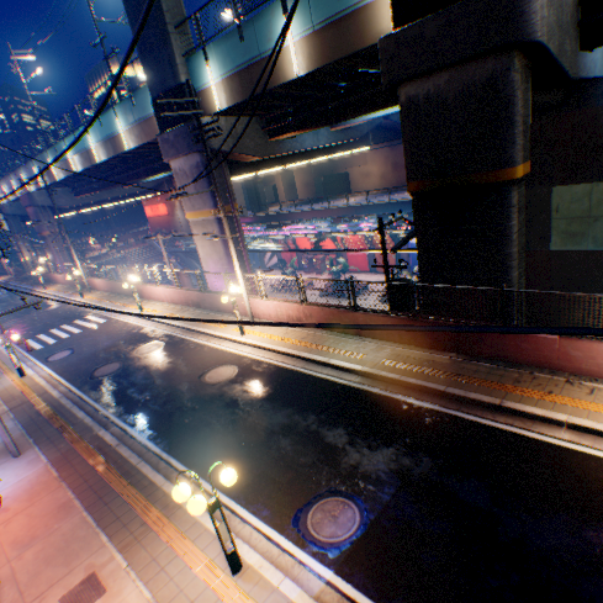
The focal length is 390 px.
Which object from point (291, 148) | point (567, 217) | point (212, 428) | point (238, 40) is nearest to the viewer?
point (212, 428)

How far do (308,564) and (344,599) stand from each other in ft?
2.98

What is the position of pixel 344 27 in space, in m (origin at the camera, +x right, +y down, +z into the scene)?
(1.39, -8.91, 13.31)

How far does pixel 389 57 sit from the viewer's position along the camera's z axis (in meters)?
11.9

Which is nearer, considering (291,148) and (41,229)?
(291,148)

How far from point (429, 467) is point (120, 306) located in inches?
932

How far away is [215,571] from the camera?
22.6ft

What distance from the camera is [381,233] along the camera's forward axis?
49.0ft

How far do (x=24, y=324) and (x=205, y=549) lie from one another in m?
27.6

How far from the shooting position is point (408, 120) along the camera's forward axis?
12270 millimetres

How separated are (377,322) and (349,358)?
65.4 inches

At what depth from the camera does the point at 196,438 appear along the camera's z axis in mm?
11142

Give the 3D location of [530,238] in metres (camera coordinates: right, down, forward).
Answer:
(11.38, -3.07, 20.02)

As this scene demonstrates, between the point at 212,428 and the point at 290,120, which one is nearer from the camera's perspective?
the point at 212,428

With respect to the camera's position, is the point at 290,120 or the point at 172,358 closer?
the point at 172,358

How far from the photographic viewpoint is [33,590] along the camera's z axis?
7.23m

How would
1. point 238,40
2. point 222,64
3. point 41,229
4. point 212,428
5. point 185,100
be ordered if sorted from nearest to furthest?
1. point 212,428
2. point 185,100
3. point 238,40
4. point 222,64
5. point 41,229

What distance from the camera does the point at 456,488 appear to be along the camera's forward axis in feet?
25.8

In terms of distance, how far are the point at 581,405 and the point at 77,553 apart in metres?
11.5

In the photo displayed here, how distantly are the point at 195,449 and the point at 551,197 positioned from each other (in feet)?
62.0

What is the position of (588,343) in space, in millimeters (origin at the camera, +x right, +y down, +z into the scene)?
(6971, 1044, 9712)

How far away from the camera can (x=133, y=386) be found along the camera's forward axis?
15.1 metres

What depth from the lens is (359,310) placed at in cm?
1423
